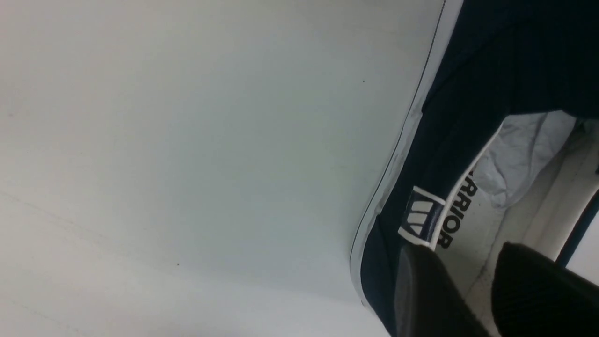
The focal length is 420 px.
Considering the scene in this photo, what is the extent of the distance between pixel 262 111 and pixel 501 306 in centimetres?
14.1

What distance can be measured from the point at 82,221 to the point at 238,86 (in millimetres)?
104

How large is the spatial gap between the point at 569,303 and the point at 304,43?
0.16 metres

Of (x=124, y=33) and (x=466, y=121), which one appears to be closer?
(x=466, y=121)

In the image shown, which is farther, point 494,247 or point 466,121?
point 494,247

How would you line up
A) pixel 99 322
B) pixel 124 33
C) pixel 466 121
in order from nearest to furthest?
pixel 466 121 < pixel 124 33 < pixel 99 322

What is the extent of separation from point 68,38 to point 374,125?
0.505 feet

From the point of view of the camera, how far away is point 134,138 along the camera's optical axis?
21.0 cm

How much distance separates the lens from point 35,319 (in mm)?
218

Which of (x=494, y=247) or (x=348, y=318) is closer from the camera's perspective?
(x=494, y=247)

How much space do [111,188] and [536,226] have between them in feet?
0.67

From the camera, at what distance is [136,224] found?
21.6cm

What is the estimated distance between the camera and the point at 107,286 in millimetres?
219

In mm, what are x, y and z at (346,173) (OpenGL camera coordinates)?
(24, 0, -224)

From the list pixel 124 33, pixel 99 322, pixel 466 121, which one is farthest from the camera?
pixel 99 322

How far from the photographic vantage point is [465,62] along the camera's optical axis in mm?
180

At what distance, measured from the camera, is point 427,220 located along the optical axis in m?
0.16

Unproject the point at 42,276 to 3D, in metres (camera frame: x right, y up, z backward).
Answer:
(-0.131, -0.052, -0.215)

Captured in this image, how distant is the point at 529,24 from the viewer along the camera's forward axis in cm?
16.7

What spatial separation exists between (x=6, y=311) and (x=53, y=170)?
0.08m

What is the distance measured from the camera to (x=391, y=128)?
0.22 metres

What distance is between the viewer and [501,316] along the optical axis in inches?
4.50

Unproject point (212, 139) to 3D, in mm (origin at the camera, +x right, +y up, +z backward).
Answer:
(-45, 17, -214)
